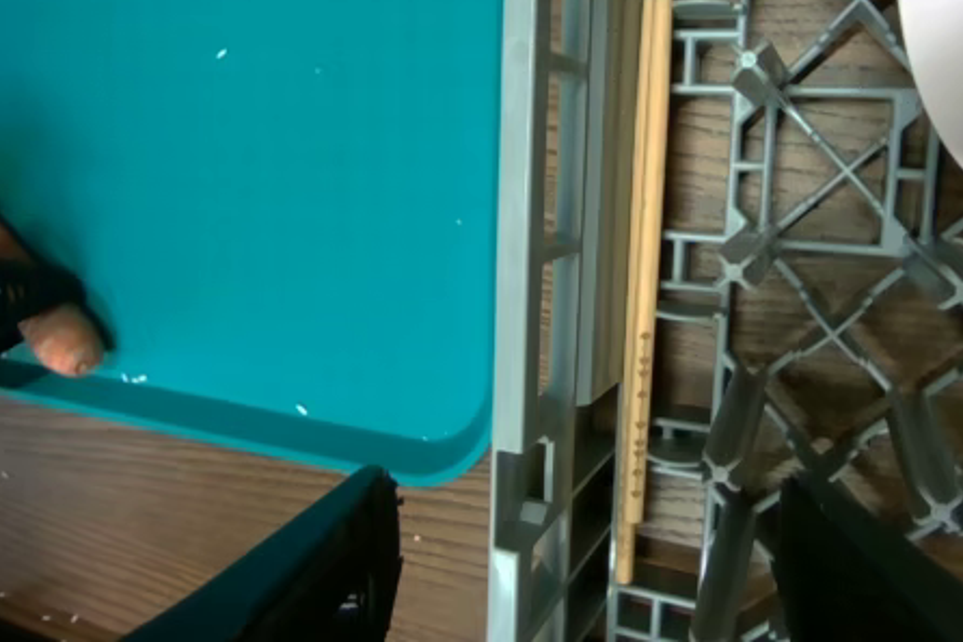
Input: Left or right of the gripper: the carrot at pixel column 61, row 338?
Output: left
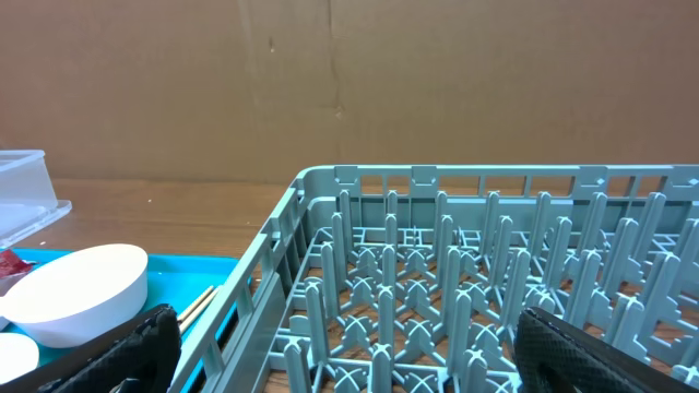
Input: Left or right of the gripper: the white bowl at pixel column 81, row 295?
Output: left
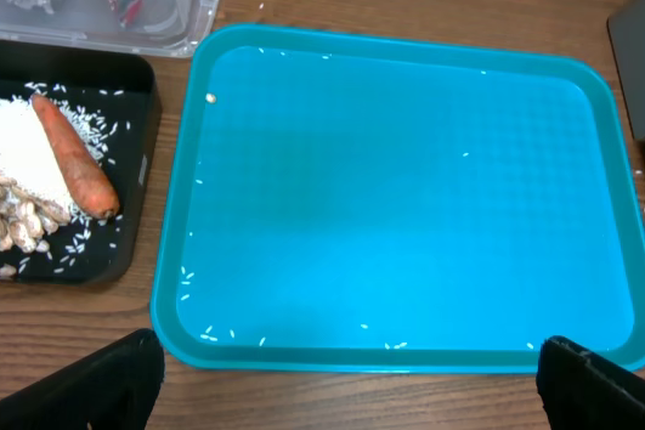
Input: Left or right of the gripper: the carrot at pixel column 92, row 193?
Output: left
